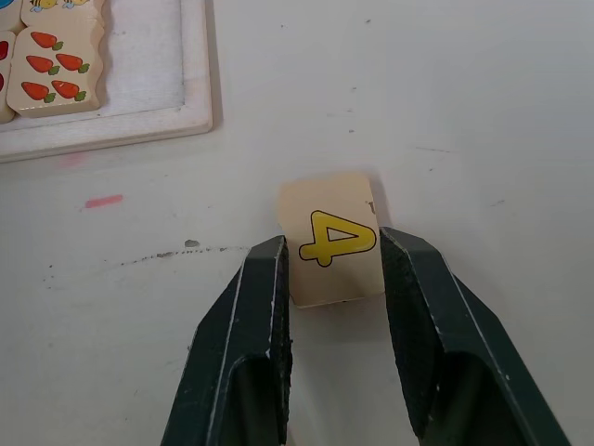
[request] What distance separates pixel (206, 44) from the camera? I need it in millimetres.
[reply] 126 mm.
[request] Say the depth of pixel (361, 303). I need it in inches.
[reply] 3.8 in.
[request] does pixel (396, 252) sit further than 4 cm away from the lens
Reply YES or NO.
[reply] YES.
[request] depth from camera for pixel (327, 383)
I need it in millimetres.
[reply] 90 mm.
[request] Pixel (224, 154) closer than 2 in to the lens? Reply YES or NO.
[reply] NO.
